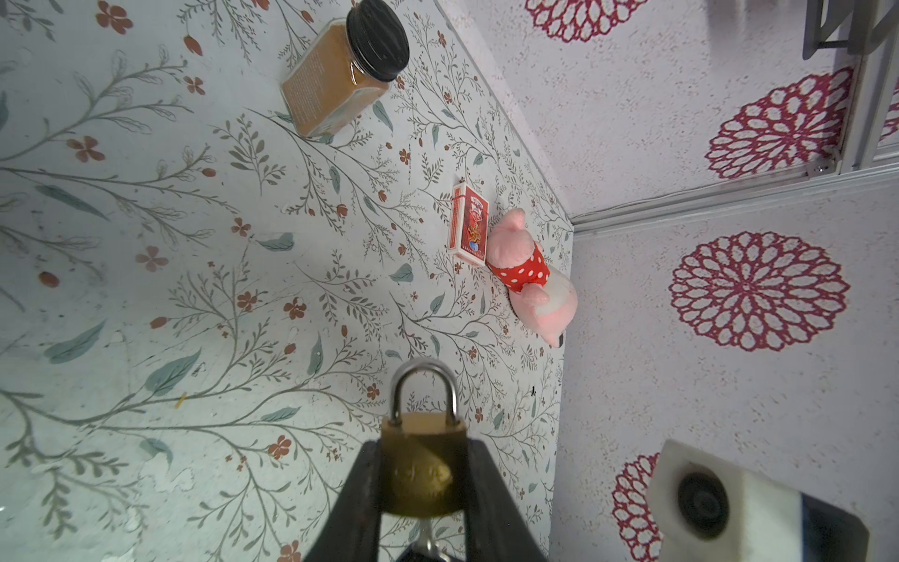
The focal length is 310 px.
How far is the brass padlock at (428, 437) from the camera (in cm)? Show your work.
True size ≈ 2.4 cm
Opposite edges: (381, 438), (466, 437)
Apparent size = √((466 - 381)² + (438 - 437)²) = 85 px
Distance = focal length · true size / apparent size = 310 · 2.4 / 85 = 8.8 cm
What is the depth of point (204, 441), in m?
0.201
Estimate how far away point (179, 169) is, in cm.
20.5
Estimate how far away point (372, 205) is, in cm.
31.5
